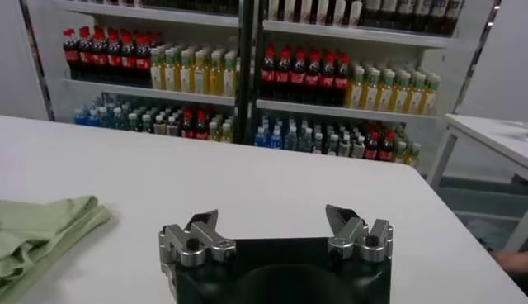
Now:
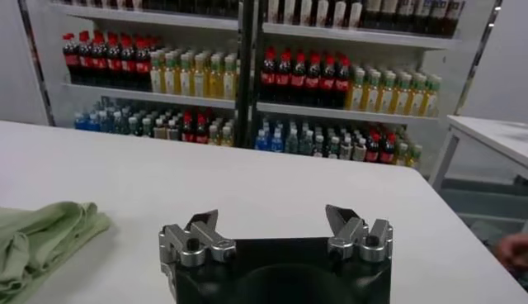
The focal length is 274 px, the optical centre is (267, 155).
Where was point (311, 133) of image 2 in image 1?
[310, 130]
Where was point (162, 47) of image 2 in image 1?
[162, 43]
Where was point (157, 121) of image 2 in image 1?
[157, 118]
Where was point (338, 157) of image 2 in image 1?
[337, 154]
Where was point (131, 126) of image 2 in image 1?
[131, 122]
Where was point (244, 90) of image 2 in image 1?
[244, 87]
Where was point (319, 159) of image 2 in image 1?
[318, 157]
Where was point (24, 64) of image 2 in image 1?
[24, 60]
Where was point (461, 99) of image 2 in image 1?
[459, 98]
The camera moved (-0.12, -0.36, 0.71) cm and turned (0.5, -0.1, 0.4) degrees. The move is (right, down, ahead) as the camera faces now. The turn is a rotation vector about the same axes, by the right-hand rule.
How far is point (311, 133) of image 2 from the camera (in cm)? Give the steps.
Match in image 1: (310, 130)
Lens distortion: small
Without the rotation = (310, 130) rotated by (-0.5, 0.1, -0.4) degrees = (310, 132)
Shift in x = 310 − 311 = -1 px, too small to triangulate
Depth by eye ≈ 138.5 cm
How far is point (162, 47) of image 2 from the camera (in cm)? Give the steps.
Match in image 1: (162, 43)
Lens distortion: small
Without the rotation = (162, 43) rotated by (-0.5, 0.1, -0.4) degrees = (162, 47)
Shift in x = 162 − 162 = 0 px, too small to triangulate
Depth by eye ≈ 146.6 cm
